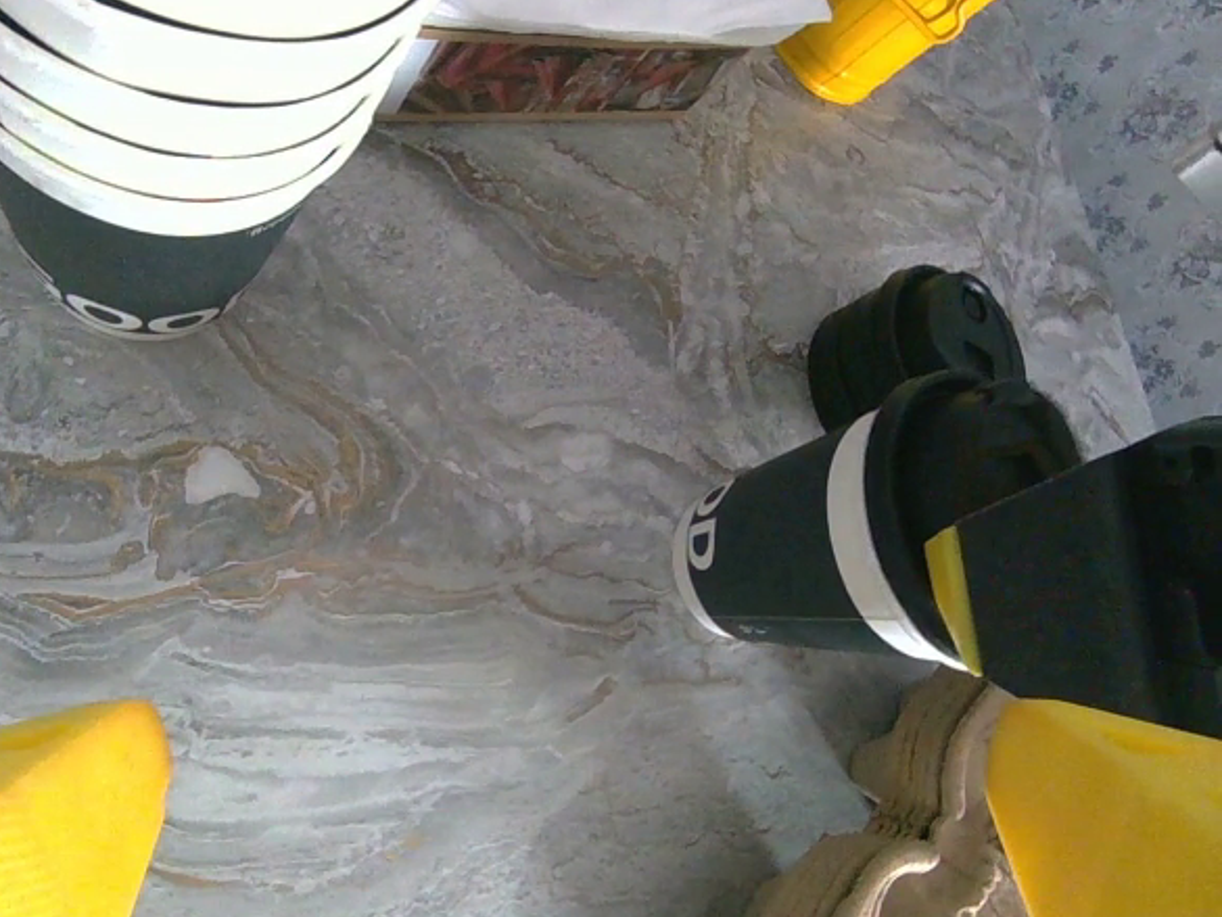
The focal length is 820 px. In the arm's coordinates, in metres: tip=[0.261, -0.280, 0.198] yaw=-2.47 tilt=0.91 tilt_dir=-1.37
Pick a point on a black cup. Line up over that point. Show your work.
Black cup: pixel (801, 554)
Where the gripper would land: (266, 733)
Gap right in the image ~ 0.139 m
Gap up in the image ~ 0.053 m
Image right, in the arm's axes = (cos(yaw), sin(yaw)) = (cos(-2.47), sin(-2.47)) = (-0.783, -0.622)
Image up, in the arm's axes = (-sin(yaw), cos(yaw)) = (0.622, -0.783)
Move = gap right * image right + gap up * image up = 0.139 * (-0.783, -0.622) + 0.053 * (0.622, -0.783) = (-0.076, -0.128) m
New position = tip + move = (0.261, -0.280) + (-0.076, -0.128) = (0.185, -0.408) m
Distance to move = sqrt((-0.076)**2 + (-0.128)**2) = 0.149 m
Already lined up (within 0.02 m)? 0.149 >= 0.02, so no
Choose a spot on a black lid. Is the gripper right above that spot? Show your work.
Black lid: pixel (959, 441)
Where the gripper would land: (266, 733)
Gap right in the image ~ 0.154 m
Gap up in the image ~ 0.078 m
Image right, in the arm's axes = (cos(yaw), sin(yaw)) = (cos(-2.47), sin(-2.47)) = (-0.783, -0.622)
Image up, in the arm's axes = (-sin(yaw), cos(yaw)) = (0.622, -0.783)
Move = gap right * image right + gap up * image up = 0.154 * (-0.783, -0.622) + 0.078 * (0.622, -0.783) = (-0.072, -0.157) m
New position = tip + move = (0.261, -0.280) + (-0.072, -0.157) = (0.189, -0.437) m
Distance to move = sqrt((-0.072)**2 + (-0.157)**2) = 0.173 m
Lined up (within 0.02 m)? 0.173 >= 0.02, so no
